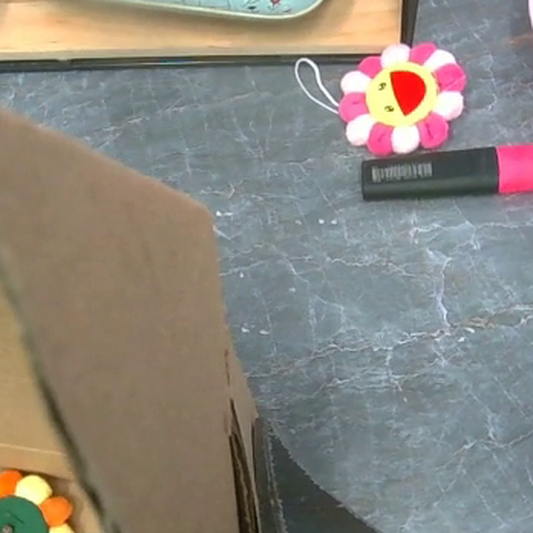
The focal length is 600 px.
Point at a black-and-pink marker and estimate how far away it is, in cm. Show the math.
Position in the image: (495, 170)
Edges: (460, 150), (463, 193)
Apparent span = √((463 - 460)² + (193 - 150)²) = 43 px
Actual span ≈ 2.4 cm
Distance = focal length · actual span / apparent span = 600 · 2.4 / 43 = 33.5 cm
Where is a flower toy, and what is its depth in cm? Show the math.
Position in the image: (400, 103)
Edges: (329, 110), (462, 89)
Apparent span = √((462 - 329)² + (110 - 89)²) = 135 px
Actual span ≈ 7.7 cm
Distance = focal length · actual span / apparent span = 600 · 7.7 / 135 = 34.2 cm
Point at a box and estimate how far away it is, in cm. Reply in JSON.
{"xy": [2, 25], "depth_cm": 40.1}
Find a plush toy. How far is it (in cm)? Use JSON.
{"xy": [11, 507], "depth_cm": 29.7}
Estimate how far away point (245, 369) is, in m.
0.322
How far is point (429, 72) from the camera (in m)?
0.338
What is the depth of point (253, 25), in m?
0.370
